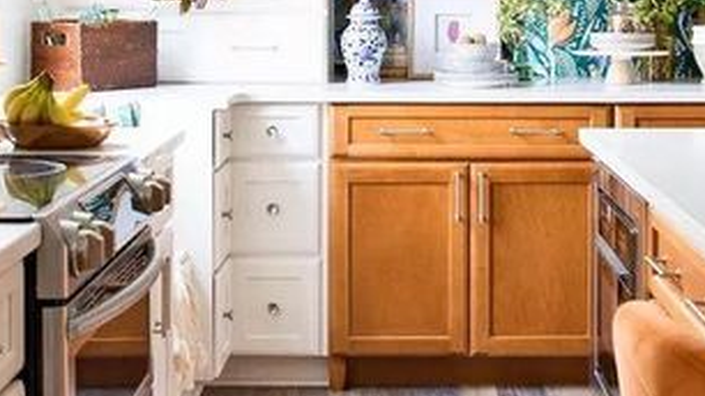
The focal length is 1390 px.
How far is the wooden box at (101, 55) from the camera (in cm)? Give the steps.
Opposite edges: (29, 55), (158, 55)
Physical span ~ 39.9 cm
Apparent span = 158 - 29 = 129 px
Depth = focal length * physical span / apparent span = 1390 * 39.9 / 129 = 429.9 cm
